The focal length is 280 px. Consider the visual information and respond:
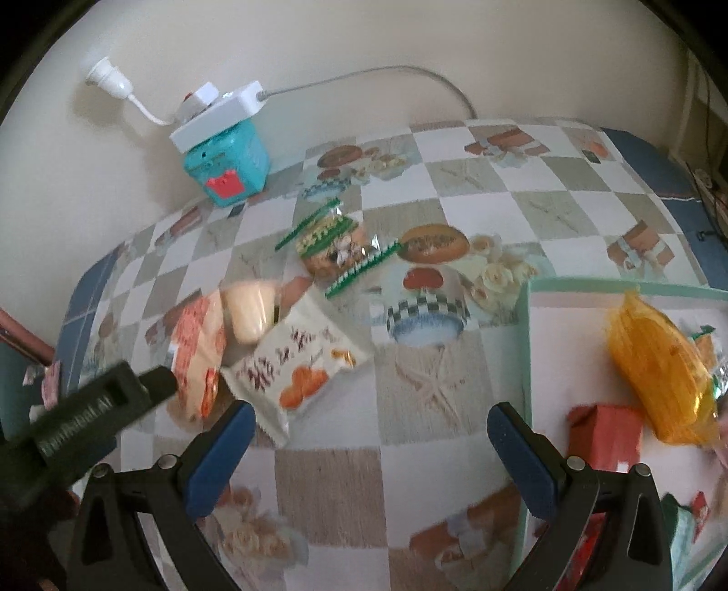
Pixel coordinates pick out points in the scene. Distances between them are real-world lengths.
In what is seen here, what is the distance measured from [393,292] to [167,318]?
0.228 meters

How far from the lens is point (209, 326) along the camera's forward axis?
16.5cm

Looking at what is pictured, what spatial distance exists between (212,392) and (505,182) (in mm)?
291

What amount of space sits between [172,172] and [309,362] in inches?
14.80

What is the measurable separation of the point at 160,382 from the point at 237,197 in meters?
0.251

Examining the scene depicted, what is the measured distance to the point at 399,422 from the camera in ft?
0.486

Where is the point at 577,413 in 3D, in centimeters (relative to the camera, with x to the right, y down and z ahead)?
(11.1, 4.9, 11.3)

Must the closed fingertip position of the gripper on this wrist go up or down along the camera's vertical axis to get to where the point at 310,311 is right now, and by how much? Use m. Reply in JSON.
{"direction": "up", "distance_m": 0.042}

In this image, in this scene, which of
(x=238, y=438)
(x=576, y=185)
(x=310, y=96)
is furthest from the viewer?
(x=310, y=96)

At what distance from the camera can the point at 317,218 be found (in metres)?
0.201

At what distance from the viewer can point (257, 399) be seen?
15.4 cm

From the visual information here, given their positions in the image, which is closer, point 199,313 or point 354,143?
point 199,313

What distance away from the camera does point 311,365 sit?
0.155 metres

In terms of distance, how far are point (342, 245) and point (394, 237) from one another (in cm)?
4.6

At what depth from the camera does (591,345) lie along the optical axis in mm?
135

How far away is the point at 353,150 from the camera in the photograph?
0.281 metres

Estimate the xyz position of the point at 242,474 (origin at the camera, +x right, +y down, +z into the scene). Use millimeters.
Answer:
(-83, 101, 150)

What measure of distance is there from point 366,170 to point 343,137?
94mm

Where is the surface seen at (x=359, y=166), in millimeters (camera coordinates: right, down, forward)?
(-10, -164, 265)

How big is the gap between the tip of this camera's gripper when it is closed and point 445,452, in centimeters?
5.3

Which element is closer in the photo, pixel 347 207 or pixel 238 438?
pixel 238 438

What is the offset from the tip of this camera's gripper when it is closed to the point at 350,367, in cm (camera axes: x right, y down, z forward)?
(-1.2, -1.0, 2.7)

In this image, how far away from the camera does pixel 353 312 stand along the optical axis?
18.6 centimetres

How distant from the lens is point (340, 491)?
13.6 cm

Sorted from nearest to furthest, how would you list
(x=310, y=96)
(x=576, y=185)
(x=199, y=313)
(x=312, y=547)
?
(x=312, y=547) → (x=199, y=313) → (x=576, y=185) → (x=310, y=96)

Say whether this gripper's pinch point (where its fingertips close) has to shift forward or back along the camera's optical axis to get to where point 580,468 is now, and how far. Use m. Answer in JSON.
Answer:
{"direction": "back", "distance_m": 0.073}

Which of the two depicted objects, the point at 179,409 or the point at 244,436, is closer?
the point at 244,436
